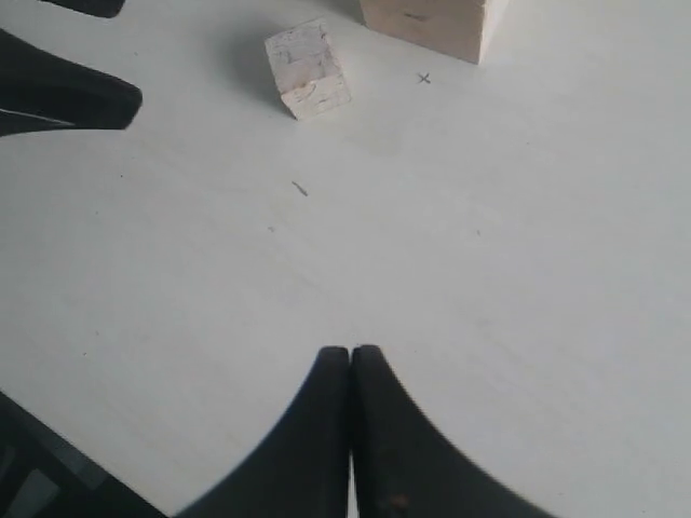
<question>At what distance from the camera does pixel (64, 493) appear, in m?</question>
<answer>Close to 0.518 m.</answer>
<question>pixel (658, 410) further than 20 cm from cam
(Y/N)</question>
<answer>Y.</answer>
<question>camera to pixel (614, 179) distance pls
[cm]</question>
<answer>Close to 30.7 cm.</answer>
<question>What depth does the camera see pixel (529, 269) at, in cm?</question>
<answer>The camera is 31.0 cm from pixel (529, 269).</answer>
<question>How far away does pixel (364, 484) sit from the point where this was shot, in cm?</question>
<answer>Its depth is about 8.6 cm.</answer>
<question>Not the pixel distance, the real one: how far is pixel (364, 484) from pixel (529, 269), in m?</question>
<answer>Somewhere around 0.247 m.</answer>
